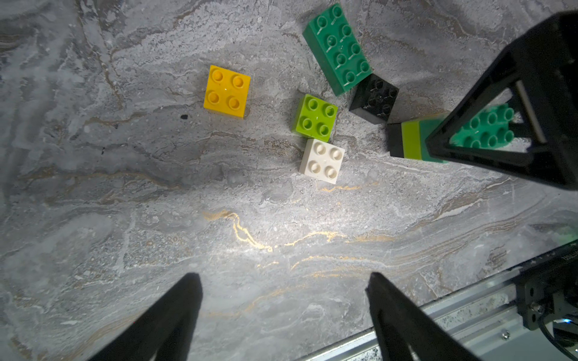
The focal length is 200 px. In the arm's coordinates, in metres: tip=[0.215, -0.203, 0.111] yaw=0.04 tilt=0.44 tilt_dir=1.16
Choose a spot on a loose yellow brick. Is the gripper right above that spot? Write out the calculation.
Loose yellow brick: pixel (227, 91)
Spot straight below the gripper: (263, 219)
Gap right in the image ~ -0.030 m
Gap up in the image ~ 0.106 m
Image right, in the arm's axes = (cos(yaw), sin(yaw)) = (cos(0.04), sin(0.04)) = (0.999, 0.040)
Image up, in the arm's axes = (-sin(yaw), cos(yaw)) = (-0.040, 0.999)
Move = gap right * image right + gap up * image up = -0.030 * (0.999, 0.040) + 0.106 * (-0.040, 0.999) = (-0.034, 0.105) m
Target = tip + move = (0.215, -0.203) + (-0.034, 0.105) = (0.181, -0.098) m
Distance to move = sqrt((-0.034)**2 + 0.105**2) = 0.110 m
Lined up (within 0.02 m)? 0.110 >= 0.02, so no
